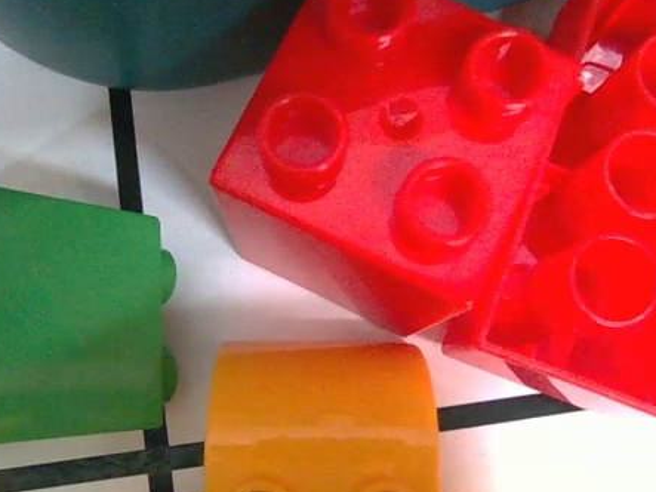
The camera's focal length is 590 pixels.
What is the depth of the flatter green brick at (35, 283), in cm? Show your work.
Actual size ≈ 3.1 cm
Endpoints: (30, 439), (39, 196)
Size in pixels = √((39 − 30)² + (439 − 196)²) = 243 px
Depth = focal length × actual size / size in pixels = 590 × 3.1 / 243 = 7.5 cm
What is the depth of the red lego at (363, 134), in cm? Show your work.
Actual size ≈ 3.2 cm
Endpoints: (261, 84), (523, 213)
Size in pixels = √((523 − 261)² + (213 − 84)²) = 292 px
Depth = focal length × actual size / size in pixels = 590 × 3.2 / 292 = 6.5 cm
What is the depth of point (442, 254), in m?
0.062
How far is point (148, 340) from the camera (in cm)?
8.5
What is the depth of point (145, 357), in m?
0.084
